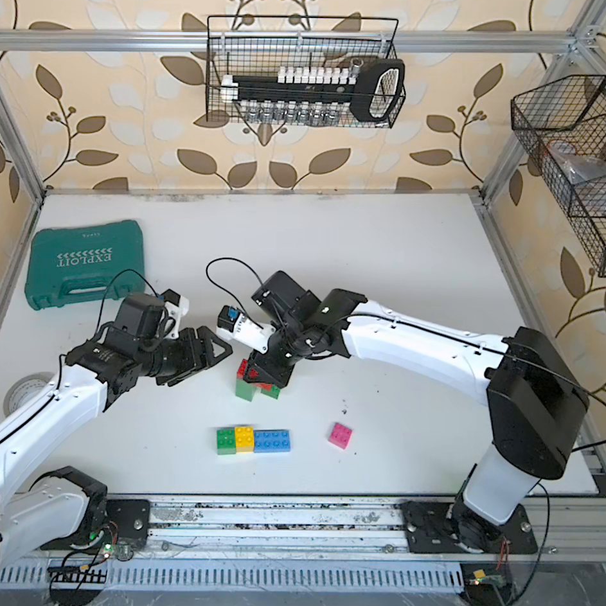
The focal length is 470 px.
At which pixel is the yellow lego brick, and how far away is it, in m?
(245, 434), 0.816 m
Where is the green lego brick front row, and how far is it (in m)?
(225, 437), 0.816 m
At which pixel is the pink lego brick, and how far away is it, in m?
(340, 435), 0.830 m
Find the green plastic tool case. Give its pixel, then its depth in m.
(77, 265), 1.028 m
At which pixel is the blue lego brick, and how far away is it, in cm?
(265, 441), 82.7 cm
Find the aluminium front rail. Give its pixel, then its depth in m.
(216, 528), 0.767 m
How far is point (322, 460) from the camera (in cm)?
82.6
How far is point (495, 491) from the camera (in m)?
0.589
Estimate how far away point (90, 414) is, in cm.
56.7
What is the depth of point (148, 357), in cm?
69.1
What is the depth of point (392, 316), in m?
0.572
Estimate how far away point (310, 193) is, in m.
1.240
